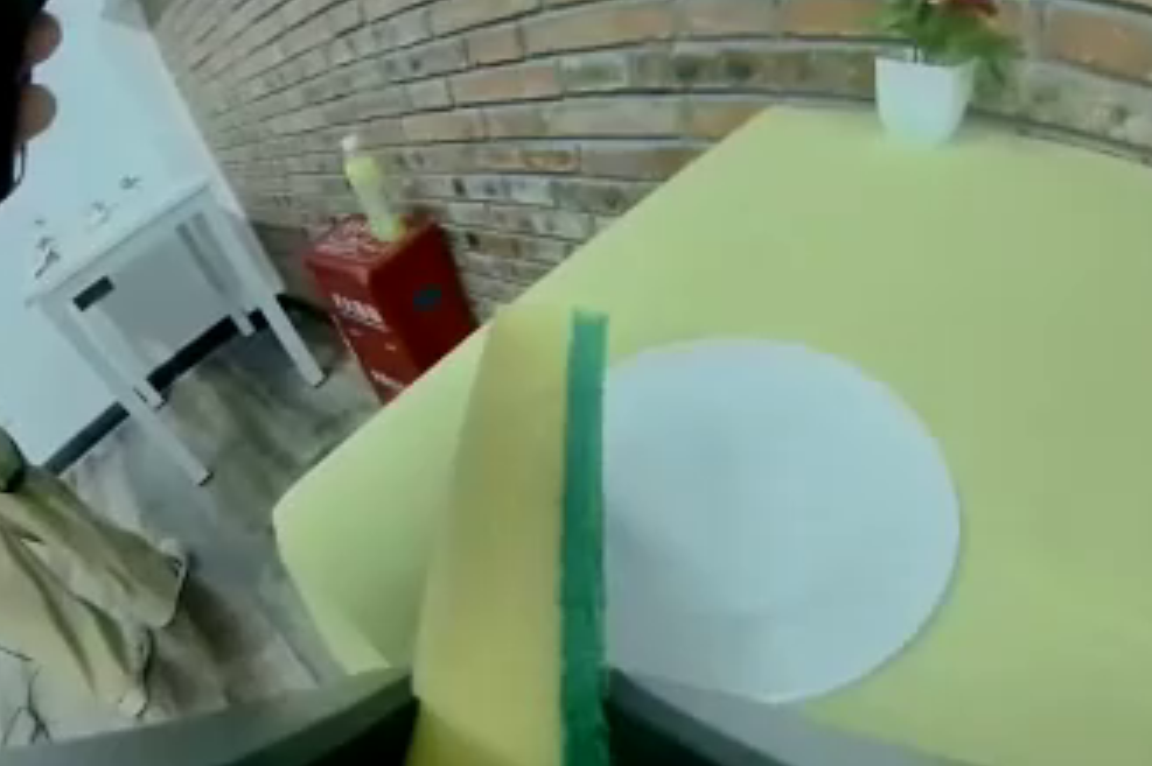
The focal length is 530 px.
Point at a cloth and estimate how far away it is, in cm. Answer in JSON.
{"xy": [495, 571], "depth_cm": 10.0}
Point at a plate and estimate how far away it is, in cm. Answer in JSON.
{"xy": [779, 505], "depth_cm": 17.1}
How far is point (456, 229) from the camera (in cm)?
103.0
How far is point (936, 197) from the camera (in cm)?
28.9
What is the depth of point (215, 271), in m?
1.940
